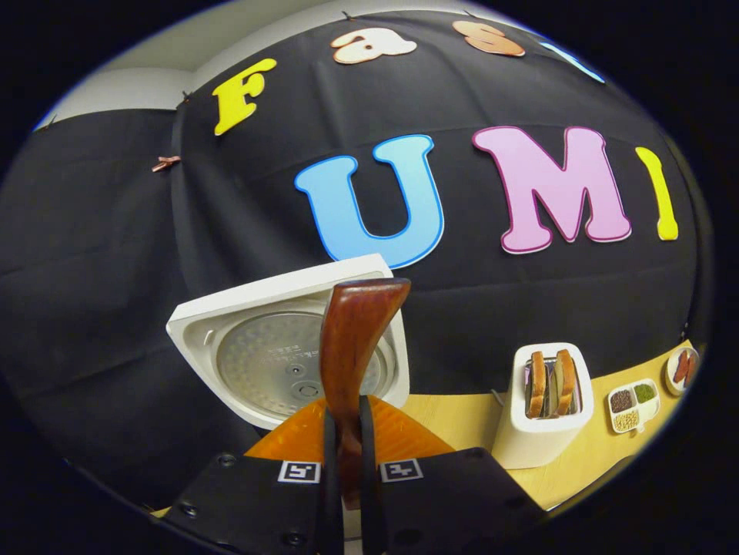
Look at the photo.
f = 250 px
**Along the viewing direction, how far away is the surface at (x=342, y=441) (cm)?**
roughly 9.2 cm

**Is the surface at (x=499, y=426) set back farther from the camera than the surface at (x=309, y=158)? Return a boolean.**
false

**Quick one: the surface at (x=399, y=459) or the surface at (x=453, y=396), which is farther out from the camera?**
the surface at (x=453, y=396)

**what's the real distance the surface at (x=499, y=426) to the surface at (x=342, y=441)
(in cm)**
roughly 39.8 cm

**Distance of the surface at (x=223, y=411) from the lens (cm)?**
roughly 61.2 cm

**What's the distance from my viewpoint to the surface at (x=460, y=142) (cm)?**
roughly 42.0 cm

**Checking: how far is the surface at (x=453, y=396) from the surface at (x=223, y=411) (cm)?**
roughly 72.6 cm

